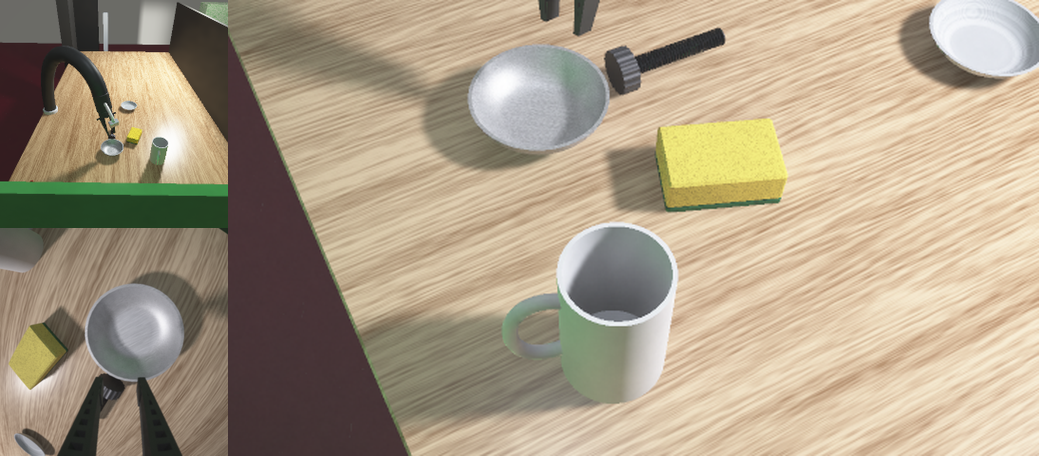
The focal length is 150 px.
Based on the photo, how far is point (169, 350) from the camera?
0.17 metres

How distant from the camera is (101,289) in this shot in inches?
7.26

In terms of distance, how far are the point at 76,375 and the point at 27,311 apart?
0.430 ft

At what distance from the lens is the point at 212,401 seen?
19.2cm

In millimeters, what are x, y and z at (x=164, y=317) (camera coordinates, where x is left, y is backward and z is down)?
(-60, -169, -29)

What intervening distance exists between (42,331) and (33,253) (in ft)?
0.39

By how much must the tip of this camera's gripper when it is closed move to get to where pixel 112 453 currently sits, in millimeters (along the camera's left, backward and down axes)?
(9, -143, 204)

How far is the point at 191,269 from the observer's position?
0.16 meters

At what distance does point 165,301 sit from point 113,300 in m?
0.06

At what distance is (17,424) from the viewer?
29.7cm

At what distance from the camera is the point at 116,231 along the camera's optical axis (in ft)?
0.53

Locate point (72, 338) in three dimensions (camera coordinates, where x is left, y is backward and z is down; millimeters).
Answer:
(60, -208, -5)

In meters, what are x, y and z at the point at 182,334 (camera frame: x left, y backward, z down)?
(-0.075, -0.151, -0.008)

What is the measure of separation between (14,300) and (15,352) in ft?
0.31

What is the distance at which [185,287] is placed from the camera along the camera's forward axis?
16.5 centimetres

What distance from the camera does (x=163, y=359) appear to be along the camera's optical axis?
17.4 centimetres

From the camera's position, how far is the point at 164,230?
15.1 centimetres

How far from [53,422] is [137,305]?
0.903 ft

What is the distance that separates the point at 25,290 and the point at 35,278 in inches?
1.05
